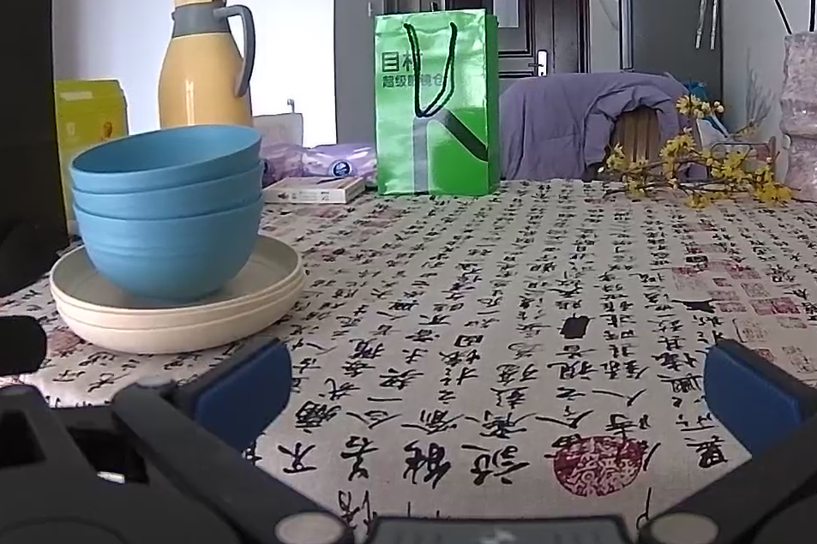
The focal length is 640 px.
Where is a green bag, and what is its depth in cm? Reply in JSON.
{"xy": [434, 60], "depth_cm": 92.0}
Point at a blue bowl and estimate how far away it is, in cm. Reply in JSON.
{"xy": [171, 257], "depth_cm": 37.6}
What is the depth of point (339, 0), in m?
3.183
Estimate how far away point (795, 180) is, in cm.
86.1
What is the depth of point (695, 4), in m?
3.291
